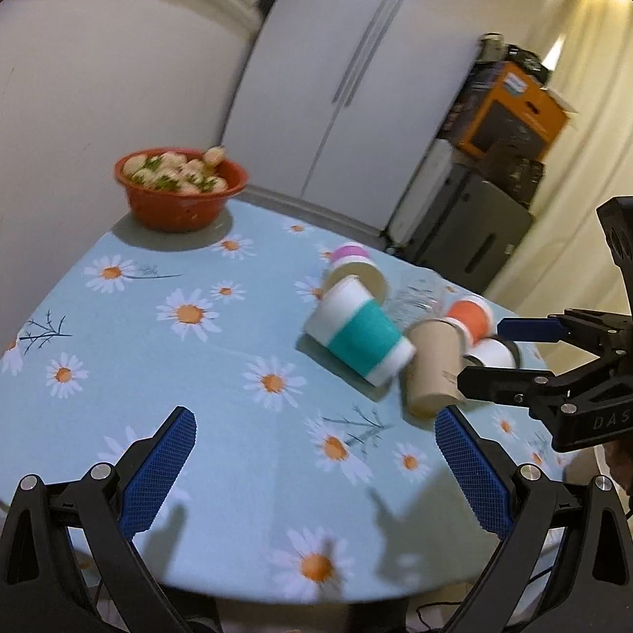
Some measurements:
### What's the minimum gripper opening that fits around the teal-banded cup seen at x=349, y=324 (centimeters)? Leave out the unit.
6.0

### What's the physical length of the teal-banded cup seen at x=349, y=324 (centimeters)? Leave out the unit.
9.6

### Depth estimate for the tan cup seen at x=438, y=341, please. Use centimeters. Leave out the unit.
28.7

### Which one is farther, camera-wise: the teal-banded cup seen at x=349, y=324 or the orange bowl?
orange bowl

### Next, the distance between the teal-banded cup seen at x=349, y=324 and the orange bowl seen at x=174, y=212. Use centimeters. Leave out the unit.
23.8

